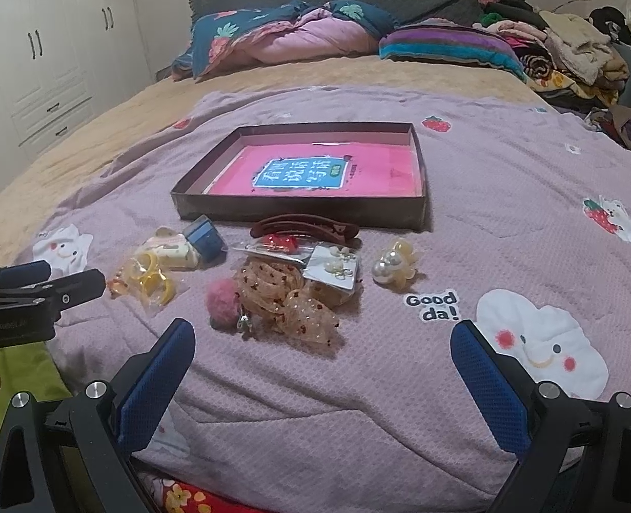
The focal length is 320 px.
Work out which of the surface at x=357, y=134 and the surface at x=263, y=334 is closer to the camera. surface at x=263, y=334
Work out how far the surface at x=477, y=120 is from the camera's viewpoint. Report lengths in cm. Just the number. 52.6
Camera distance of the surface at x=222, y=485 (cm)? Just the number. 22.5
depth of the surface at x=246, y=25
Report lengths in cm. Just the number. 112.6
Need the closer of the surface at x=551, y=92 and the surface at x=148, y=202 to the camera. surface at x=148, y=202
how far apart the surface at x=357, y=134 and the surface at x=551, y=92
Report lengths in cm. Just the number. 147.1
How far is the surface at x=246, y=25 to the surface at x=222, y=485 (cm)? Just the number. 156.3
